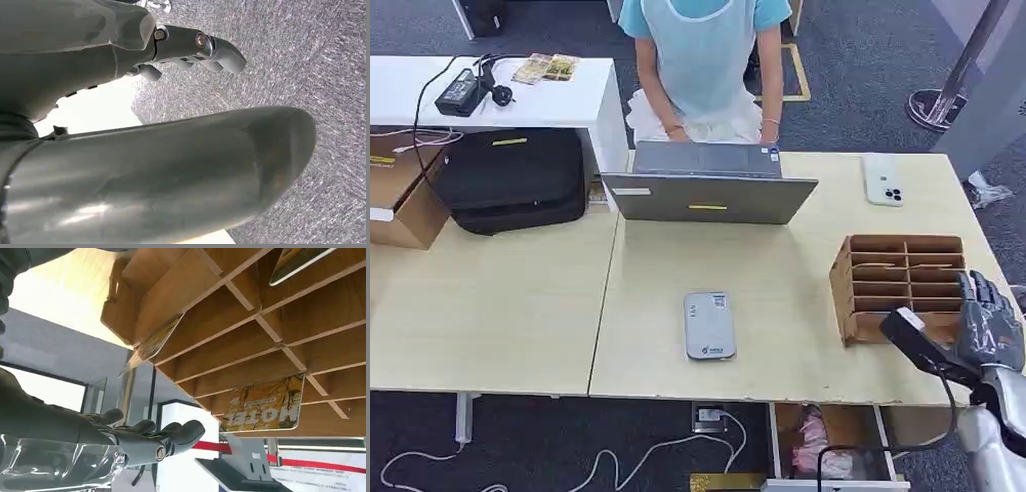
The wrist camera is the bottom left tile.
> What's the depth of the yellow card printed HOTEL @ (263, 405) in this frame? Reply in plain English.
About 146 millimetres from the camera.
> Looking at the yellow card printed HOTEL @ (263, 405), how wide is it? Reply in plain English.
About 51 millimetres.
